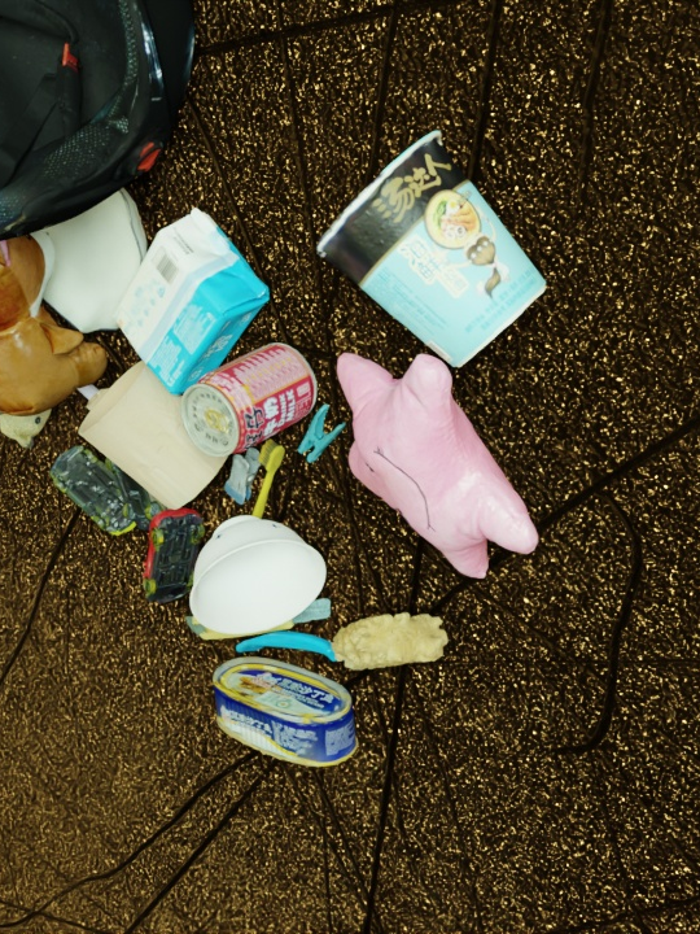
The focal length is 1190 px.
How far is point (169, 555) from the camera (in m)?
1.101
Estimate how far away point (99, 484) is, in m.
1.148
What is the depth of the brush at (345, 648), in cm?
100.9
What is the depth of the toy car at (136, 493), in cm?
111.4
